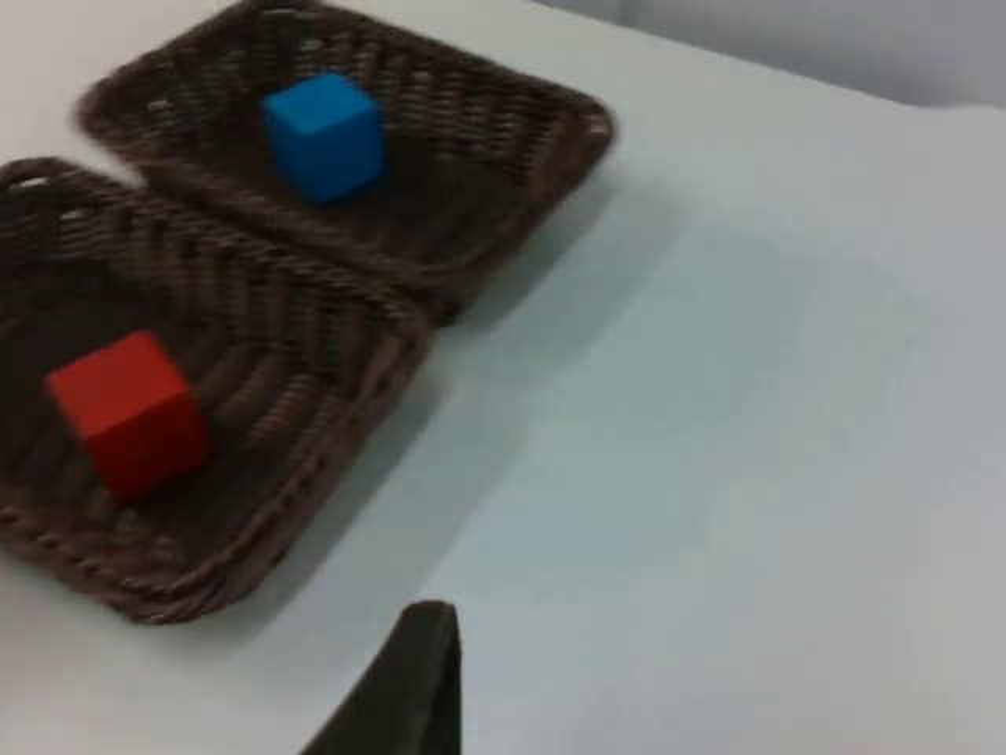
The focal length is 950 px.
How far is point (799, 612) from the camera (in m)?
0.43
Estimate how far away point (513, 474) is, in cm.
47.7
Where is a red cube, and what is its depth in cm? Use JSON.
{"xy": [123, 397], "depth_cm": 43.2}
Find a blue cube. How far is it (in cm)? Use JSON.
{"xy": [323, 121], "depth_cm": 56.2}
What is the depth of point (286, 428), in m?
0.48
